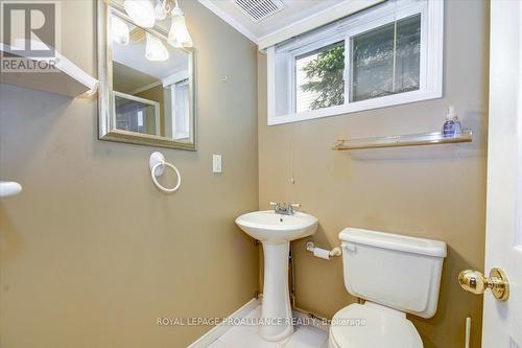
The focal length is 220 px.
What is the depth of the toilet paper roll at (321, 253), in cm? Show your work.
Opposite edges: (312, 250), (330, 255)
True size: about 12.7 cm
Size in pixels = sqrt((330 - 312)^2 + (255 - 250)^2) = 19 px
Depth = focal length * true size / size in pixels = 220 * 12.7 / 19 = 147.1 cm
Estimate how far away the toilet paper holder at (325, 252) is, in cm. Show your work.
Opposite edges: (306, 248), (341, 254)
True size: about 23.7 cm
Size in pixels = sqrt((341 - 306)^2 + (254 - 248)^2) = 36 px
Depth = focal length * true size / size in pixels = 220 * 23.7 / 36 = 144.8 cm
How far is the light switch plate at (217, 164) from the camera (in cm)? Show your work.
Opposite edges: (217, 154), (217, 173)
True size: about 12.9 cm
Size in pixels = 173 - 154 = 19 px
Depth = focal length * true size / size in pixels = 220 * 12.9 / 19 = 149.4 cm
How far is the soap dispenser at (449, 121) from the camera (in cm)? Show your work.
Opposite edges: (450, 105), (448, 137)
True size: about 15.4 cm
Size in pixels = sqrt((450 - 448)^2 + (137 - 105)^2) = 32 px
Depth = focal length * true size / size in pixels = 220 * 15.4 / 32 = 105.9 cm
